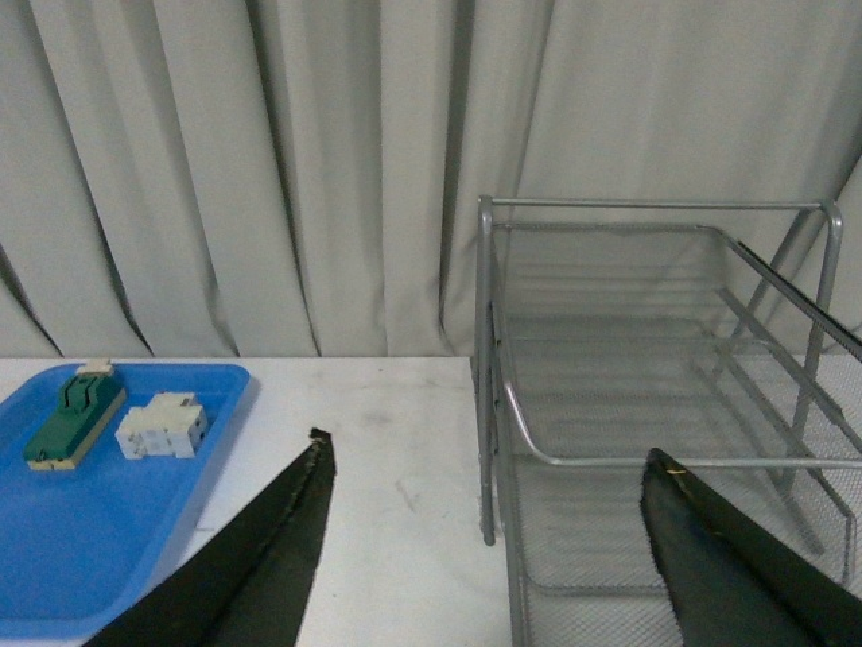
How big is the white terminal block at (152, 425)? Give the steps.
Actual size ≈ 8.3 cm
Opposite edges: (119, 426), (206, 424)
Apparent size = √((206 - 119)² + (426 - 424)²) = 87 px
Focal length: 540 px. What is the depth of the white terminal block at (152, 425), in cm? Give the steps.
Distance from the camera = focal length · actual size / apparent size = 540 · 8.3 / 87 = 51.5 cm
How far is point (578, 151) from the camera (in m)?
0.532
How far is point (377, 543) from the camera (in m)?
0.458
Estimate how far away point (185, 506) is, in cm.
45.9
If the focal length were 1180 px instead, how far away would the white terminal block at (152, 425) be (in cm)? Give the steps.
Distance from the camera = focal length · actual size / apparent size = 1180 · 8.3 / 87 = 112.6 cm
